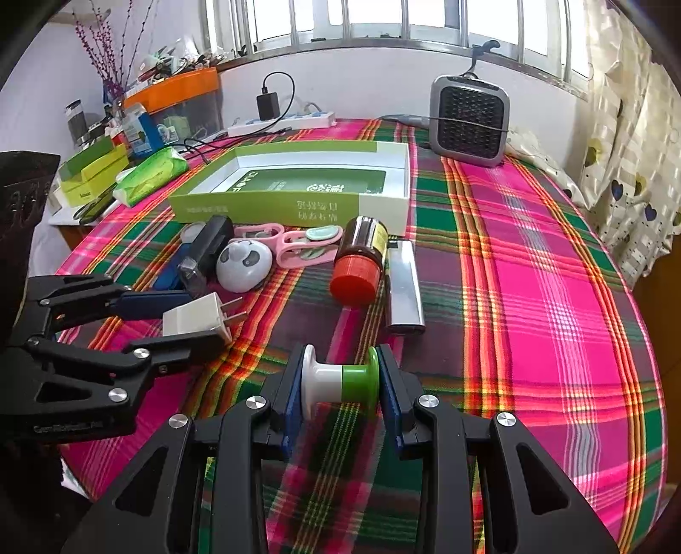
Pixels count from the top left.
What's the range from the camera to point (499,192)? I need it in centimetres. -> I'd estimate 26.2 cm.
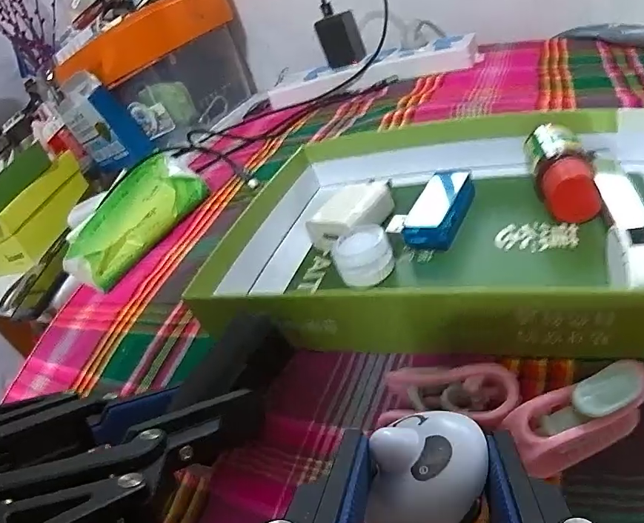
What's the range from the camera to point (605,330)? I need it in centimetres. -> I'd estimate 12.8 cm.
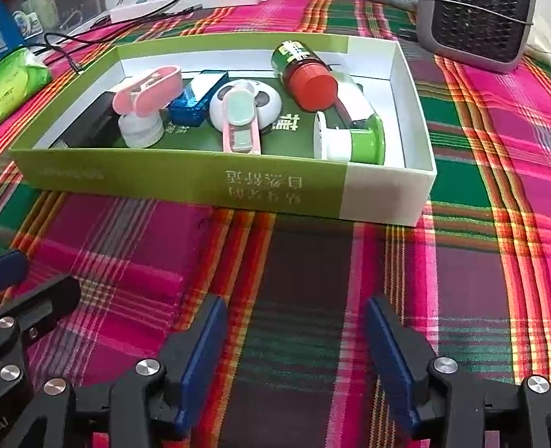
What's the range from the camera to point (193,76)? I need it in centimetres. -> I'd estimate 24.7 cm.
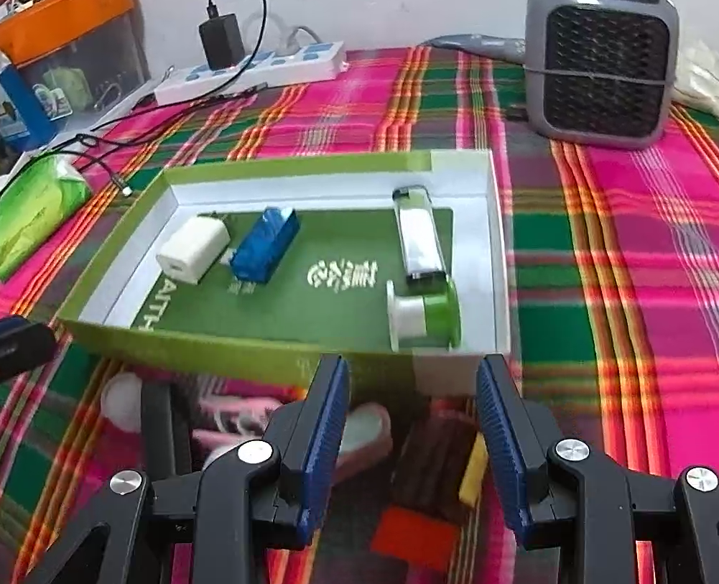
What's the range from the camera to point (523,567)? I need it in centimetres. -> I'd estimate 13.5 cm.
